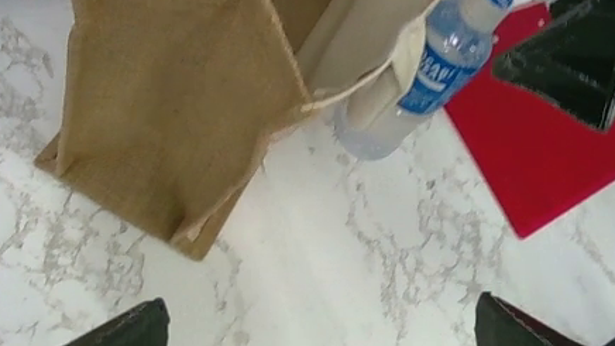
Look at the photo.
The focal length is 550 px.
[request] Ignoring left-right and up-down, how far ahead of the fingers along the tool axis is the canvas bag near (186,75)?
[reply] That'd be 174 millimeters.
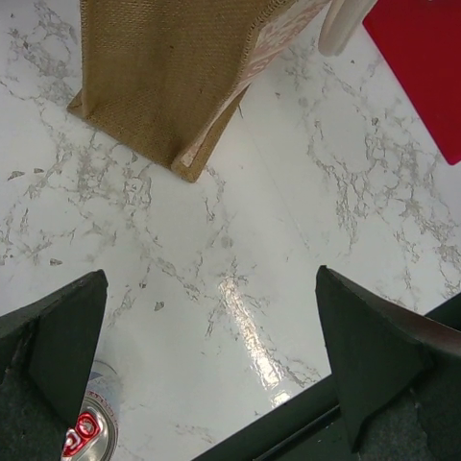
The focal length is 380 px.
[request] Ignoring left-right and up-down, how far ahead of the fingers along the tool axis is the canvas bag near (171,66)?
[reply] That'd be 200 millimeters.
